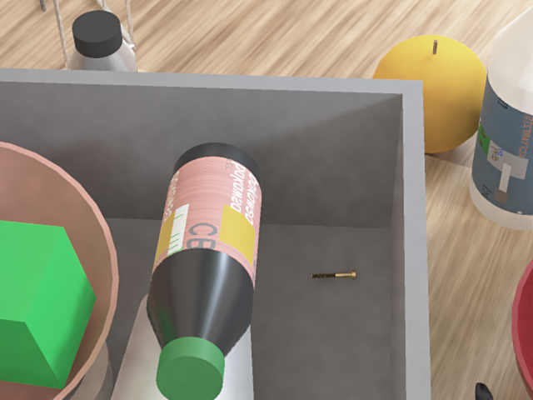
Length of the straight line joining the point at (256, 360) and the bottle at pixel (204, 268), in centimeters? A rough figure will do. Answer: Measured point to point, the point at (256, 360) and the bottle at pixel (204, 268) are 14 cm apart.
Seen from the camera, which is farther off, the point at (361, 315) or the bottle at pixel (204, 268)? Answer: Out of the point at (361, 315) and the bottle at pixel (204, 268), the one further from the camera is the point at (361, 315).
Which is nearer to the camera, would you say: the point at (8, 274) or the bolt at pixel (336, 275)? Answer: In this photo, of the point at (8, 274) and the bolt at pixel (336, 275), the one closer to the camera is the point at (8, 274).
For this image, determine the depth of the point at (71, 359). Report lengths in centimeters. A rough figure will do. Answer: The estimated depth of the point at (71, 359) from the camera is 59 cm.
Distance of the point at (58, 300) from the lens, in centimeters? A rough figure will do. Answer: The distance between the lens and the point at (58, 300) is 56 cm.
the depth at the point at (256, 360), in centimeters? A rough figure will do. Answer: In this image, the depth of the point at (256, 360) is roughly 69 cm.
From the bolt at pixel (336, 275), how far is the point at (71, 359), in centimeters? A rough figure will do. Answer: The bolt at pixel (336, 275) and the point at (71, 359) sit about 20 cm from each other.
